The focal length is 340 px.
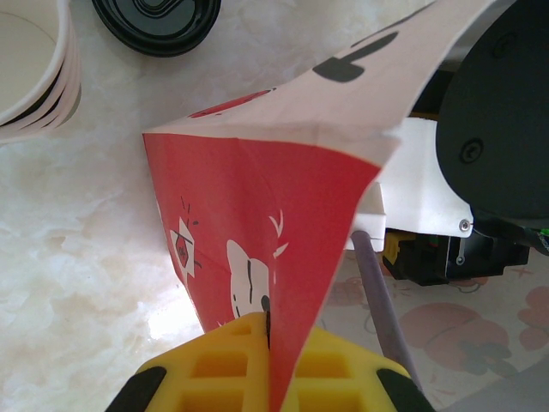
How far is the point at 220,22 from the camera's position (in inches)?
11.17

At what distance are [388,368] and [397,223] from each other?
11.4 centimetres

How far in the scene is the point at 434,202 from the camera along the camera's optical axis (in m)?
0.166

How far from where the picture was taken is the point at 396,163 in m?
0.162

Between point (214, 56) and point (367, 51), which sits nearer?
point (367, 51)

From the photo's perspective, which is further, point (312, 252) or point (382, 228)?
point (382, 228)

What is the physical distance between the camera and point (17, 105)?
114 mm

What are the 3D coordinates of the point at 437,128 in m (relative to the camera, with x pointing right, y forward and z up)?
(0.073, 0.146, 0.035)

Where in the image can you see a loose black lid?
[159,13]

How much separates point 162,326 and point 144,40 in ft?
0.769

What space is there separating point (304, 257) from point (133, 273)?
25.7 cm

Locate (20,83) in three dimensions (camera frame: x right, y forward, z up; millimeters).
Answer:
(-146, 195, 73)

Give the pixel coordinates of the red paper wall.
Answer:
(257, 206)

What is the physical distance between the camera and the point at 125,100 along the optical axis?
0.869ft

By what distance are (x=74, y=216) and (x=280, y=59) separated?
22.2cm

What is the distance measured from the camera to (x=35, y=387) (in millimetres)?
269

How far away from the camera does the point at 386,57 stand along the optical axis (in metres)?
0.065

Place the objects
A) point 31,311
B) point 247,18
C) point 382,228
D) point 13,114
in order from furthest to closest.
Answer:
1. point 247,18
2. point 31,311
3. point 382,228
4. point 13,114

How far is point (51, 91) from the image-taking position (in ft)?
0.418
